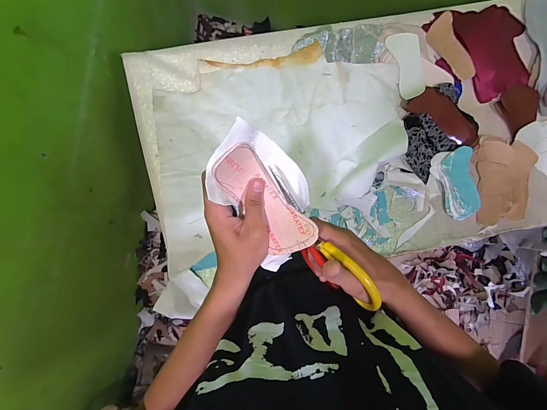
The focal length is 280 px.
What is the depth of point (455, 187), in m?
0.692
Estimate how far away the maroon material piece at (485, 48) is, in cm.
71.0
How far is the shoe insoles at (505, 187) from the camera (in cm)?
71.9
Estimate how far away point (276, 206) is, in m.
0.276
